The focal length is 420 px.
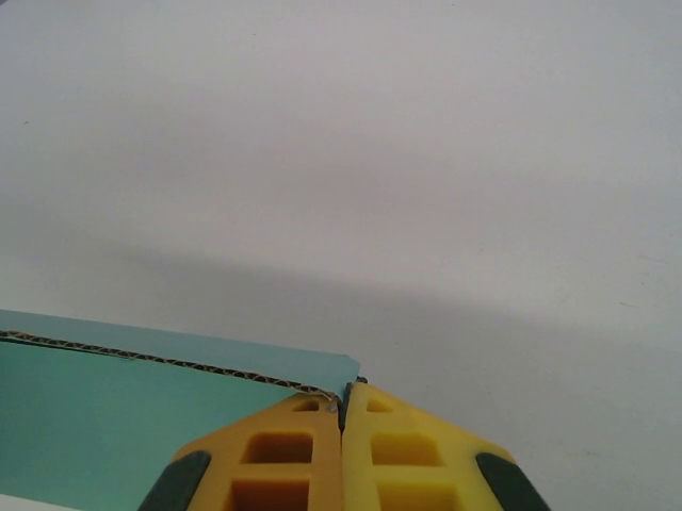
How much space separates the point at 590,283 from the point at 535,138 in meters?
0.12

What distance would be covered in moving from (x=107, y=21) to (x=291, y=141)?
1.134 ft

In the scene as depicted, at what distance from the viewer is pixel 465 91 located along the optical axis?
32.6 centimetres

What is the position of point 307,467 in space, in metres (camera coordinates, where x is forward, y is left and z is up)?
(0.061, 0.005, -0.031)

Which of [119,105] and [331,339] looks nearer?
[331,339]

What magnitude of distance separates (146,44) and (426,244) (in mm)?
393

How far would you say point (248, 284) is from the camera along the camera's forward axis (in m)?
0.26

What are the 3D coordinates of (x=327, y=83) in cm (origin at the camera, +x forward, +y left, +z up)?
(35.8, 1.4, 14.8)

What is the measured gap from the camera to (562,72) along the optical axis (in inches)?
12.58

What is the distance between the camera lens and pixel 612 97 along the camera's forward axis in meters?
0.30

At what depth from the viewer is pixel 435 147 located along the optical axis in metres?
0.30

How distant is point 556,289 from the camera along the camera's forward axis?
22.7cm

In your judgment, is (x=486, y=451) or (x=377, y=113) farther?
(x=377, y=113)

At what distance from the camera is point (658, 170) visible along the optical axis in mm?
258

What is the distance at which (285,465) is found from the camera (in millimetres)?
62

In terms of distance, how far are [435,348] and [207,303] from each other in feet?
0.46

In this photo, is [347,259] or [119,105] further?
[119,105]
